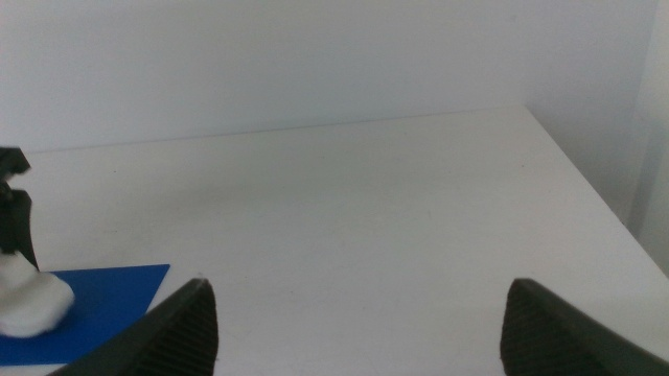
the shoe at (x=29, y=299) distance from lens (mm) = 337
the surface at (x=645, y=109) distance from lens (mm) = 600
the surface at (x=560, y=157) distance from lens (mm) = 498
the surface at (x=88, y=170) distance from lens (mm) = 593
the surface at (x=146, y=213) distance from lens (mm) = 486
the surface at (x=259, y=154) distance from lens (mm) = 580
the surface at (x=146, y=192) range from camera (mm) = 527
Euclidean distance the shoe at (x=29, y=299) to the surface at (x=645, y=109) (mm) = 692
